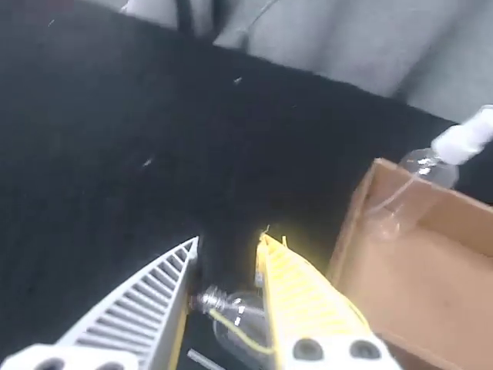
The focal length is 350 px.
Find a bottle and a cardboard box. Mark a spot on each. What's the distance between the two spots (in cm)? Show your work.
Bottle: pixel (396, 213), depth ~ 31.8 cm
Cardboard box: pixel (420, 285), depth ~ 30.3 cm
Offset in the image plane ~ 6.2 cm
Depth offset = 31.8 - 30.3 = 1.5 cm
Straight-line distance = sqrt(offset in the image plane**2 + depth offset**2) = sqrt(6.2**2 + 1.5**2) = 6.4 cm
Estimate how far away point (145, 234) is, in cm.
31.6
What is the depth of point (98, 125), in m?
0.387
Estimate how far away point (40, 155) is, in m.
0.352
